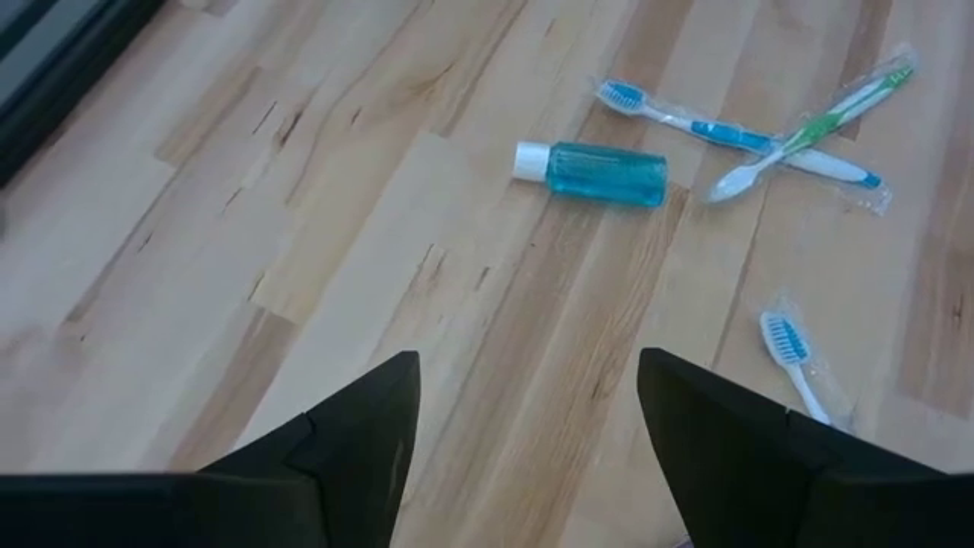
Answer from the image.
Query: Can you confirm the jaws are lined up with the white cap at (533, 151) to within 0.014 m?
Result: No.
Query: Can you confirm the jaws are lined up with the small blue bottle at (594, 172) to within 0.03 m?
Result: No.
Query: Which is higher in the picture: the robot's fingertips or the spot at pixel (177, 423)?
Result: The robot's fingertips.
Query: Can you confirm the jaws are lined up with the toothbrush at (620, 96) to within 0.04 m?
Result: No.
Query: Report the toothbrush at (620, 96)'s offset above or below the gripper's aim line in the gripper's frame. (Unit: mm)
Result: Up by 58 mm.
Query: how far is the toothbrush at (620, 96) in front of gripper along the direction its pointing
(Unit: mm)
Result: About 237 mm.
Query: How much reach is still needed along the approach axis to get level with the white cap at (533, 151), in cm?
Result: About 20.8 cm.
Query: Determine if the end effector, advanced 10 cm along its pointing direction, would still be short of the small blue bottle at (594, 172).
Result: Yes.
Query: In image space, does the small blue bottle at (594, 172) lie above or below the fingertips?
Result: Above.
